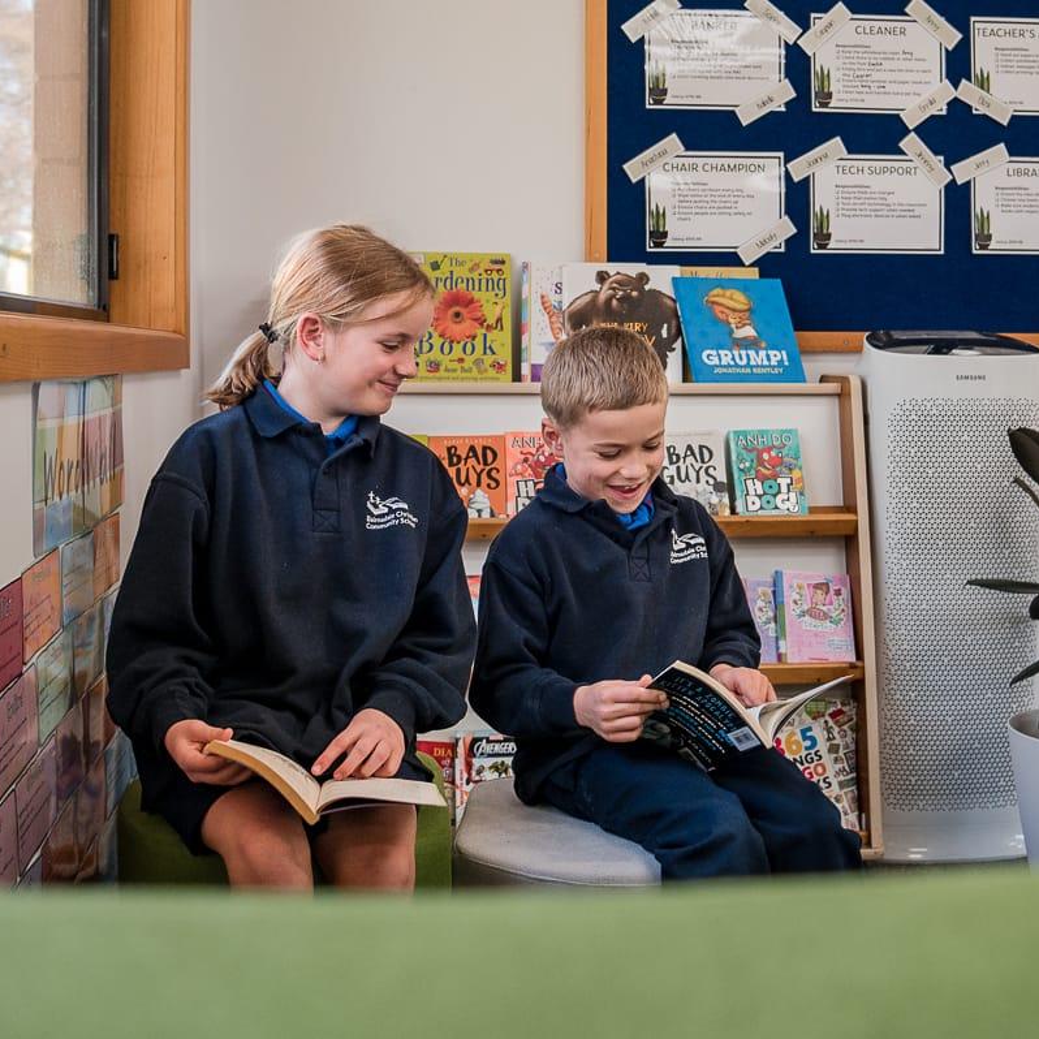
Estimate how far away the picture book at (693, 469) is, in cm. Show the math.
Opposite edges: (714, 431), (714, 517)
Real size ≈ 18.2 cm
Apparent size = 517 − 431 = 86 px
Focal length ≈ 1400 px
Distance from the camera = focal length × real size ÷ apparent size = 1400 × 18.2 ÷ 86 = 296.3 cm
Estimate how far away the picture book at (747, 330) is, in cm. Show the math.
Opposite edges: (673, 278), (805, 380)
Real size ≈ 36.9 cm
Apparent size = √((805 − 673)² + (380 − 278)²) = 167 px
Distance from the camera = focal length × real size ÷ apparent size = 1400 × 36.9 ÷ 167 = 309.3 cm
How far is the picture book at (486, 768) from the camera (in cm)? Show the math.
Opposite edges: (462, 736), (458, 823)
Real size ≈ 17.7 cm
Apparent size = √((462 − 458)² + (823 − 736)²) = 87 px
Distance from the camera = focal length × real size ÷ apparent size = 1400 × 17.7 ÷ 87 = 284.8 cm
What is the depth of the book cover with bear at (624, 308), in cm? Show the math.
Opposite edges: (561, 325), (681, 324)
Real size ≈ 26.2 cm
Apparent size = √((681 − 561)² + (325 − 324)²) = 120 px
Distance from the camera = focal length × real size ÷ apparent size = 1400 × 26.2 ÷ 120 = 305.7 cm
